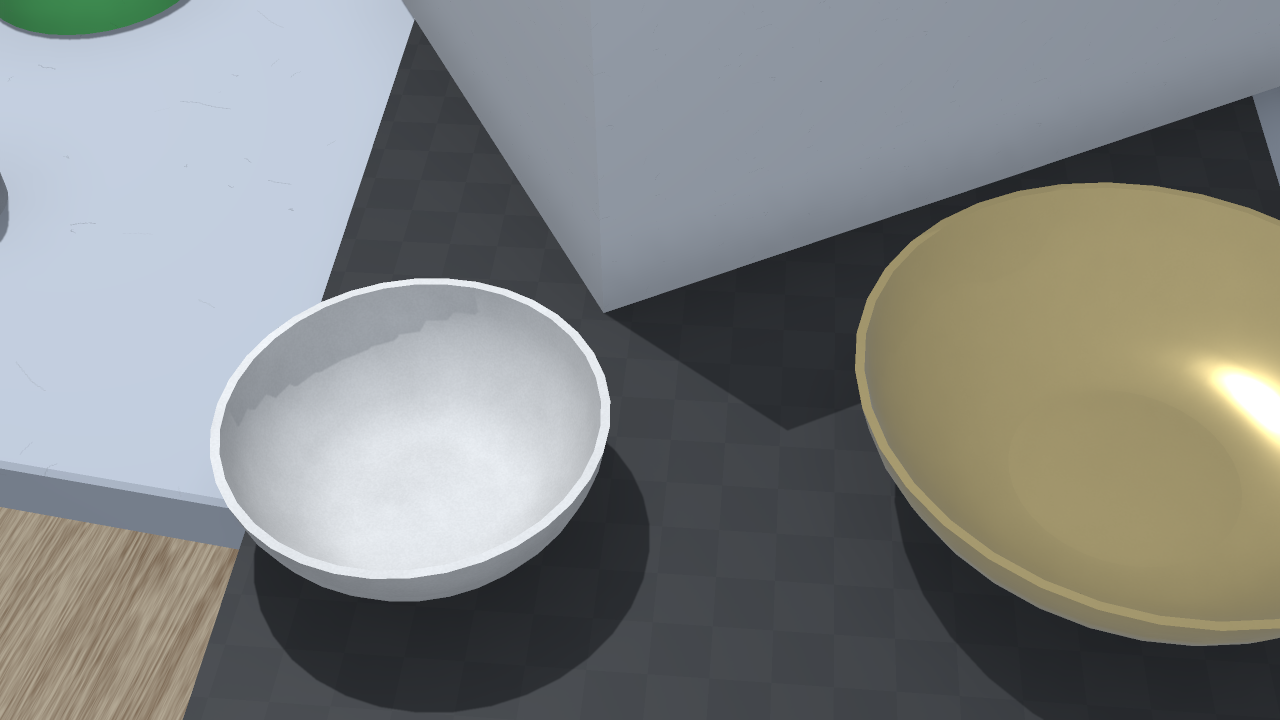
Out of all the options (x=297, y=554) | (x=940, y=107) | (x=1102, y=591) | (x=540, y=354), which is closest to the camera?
(x=297, y=554)

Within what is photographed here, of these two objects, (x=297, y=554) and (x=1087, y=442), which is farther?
(x=1087, y=442)

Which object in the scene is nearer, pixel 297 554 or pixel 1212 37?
pixel 297 554

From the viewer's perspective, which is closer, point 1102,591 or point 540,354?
point 1102,591

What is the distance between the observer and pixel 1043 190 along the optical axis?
1.799ft

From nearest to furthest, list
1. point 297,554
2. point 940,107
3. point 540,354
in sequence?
point 297,554
point 540,354
point 940,107

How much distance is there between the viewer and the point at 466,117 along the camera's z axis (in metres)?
0.667

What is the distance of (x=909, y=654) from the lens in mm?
478

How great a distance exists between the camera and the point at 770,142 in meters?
0.560

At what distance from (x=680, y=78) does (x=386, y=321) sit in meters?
0.131

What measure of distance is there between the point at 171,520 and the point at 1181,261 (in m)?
0.371

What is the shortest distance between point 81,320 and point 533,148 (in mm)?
185

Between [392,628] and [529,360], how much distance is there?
103mm

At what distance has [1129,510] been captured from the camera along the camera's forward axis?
20.08 inches

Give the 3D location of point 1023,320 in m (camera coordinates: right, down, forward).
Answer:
(0.139, -0.014, 0.556)

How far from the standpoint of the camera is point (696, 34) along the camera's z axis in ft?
1.677

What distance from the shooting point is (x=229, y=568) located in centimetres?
137.4

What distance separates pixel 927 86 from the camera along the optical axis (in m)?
0.577

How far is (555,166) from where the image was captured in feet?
1.902

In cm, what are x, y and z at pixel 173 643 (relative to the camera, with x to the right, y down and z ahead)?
(-40.1, 24.4, 132.0)

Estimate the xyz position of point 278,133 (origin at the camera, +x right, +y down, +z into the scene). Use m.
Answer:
(-0.156, -0.098, 0.665)

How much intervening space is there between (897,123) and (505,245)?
0.160m

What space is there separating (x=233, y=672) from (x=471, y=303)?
0.477 feet
